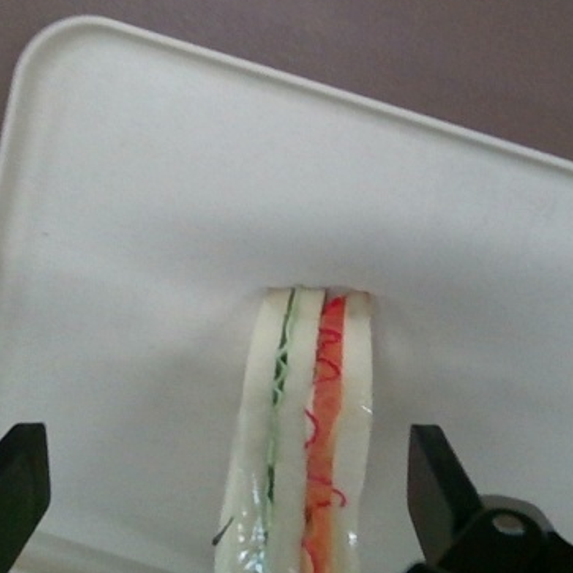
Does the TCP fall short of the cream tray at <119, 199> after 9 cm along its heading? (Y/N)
Y.
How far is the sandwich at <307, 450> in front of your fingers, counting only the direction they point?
About 0.034 m.
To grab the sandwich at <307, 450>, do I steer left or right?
Right.
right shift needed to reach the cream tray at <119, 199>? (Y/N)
N.
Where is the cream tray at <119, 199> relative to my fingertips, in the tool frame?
0.057 m to the left; 0.051 m up; 0.116 m forward.
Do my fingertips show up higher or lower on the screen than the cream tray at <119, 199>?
Lower.
